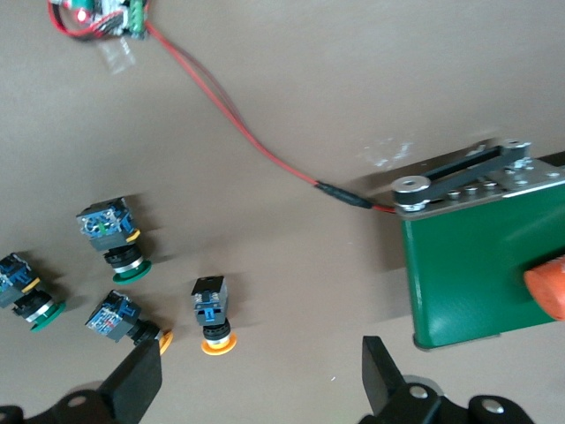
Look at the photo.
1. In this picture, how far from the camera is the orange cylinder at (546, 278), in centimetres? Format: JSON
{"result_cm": 28}
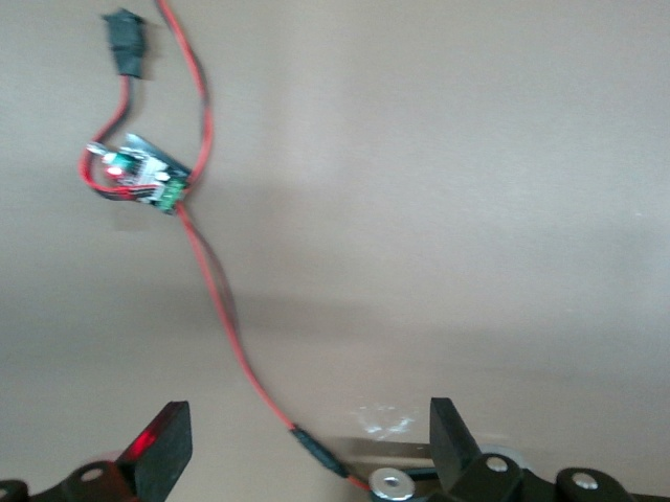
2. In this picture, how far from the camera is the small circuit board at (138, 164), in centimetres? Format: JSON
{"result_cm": 27}
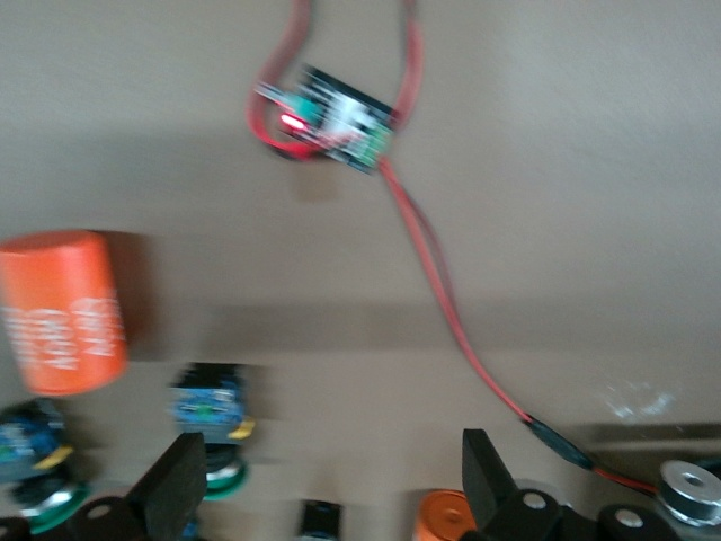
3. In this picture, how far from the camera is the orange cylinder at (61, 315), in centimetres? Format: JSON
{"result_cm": 22}
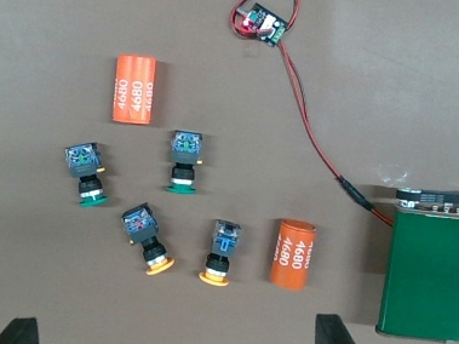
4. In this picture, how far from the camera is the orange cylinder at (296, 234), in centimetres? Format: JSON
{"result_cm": 58}
